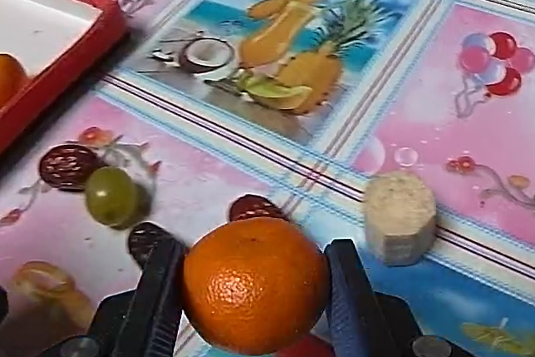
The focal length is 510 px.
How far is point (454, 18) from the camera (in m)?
0.264
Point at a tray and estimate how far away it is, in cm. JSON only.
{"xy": [59, 27], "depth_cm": 32.7}
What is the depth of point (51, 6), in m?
0.342
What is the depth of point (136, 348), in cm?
8.1
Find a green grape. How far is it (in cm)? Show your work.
Location: (110, 189)
Edge pixels: (112, 166), (112, 227)
Size in pixels = 227 - 166 = 61 px
True size ~ 2.6 cm
Depth = focal length * true size / size in pixels = 510 * 2.6 / 61 = 21.7 cm
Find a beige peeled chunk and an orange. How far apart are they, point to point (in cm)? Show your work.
Beige peeled chunk: pixel (400, 204), depth ~ 16.8 cm
Orange: pixel (252, 279), depth ~ 10.4 cm
Offset in the image plane ~ 5.1 cm
Depth offset = 16.8 - 10.4 = 6.4 cm
Total distance = sqrt(offset in the image plane**2 + depth offset**2) = sqrt(5.1**2 + 6.4**2) = 8.2 cm
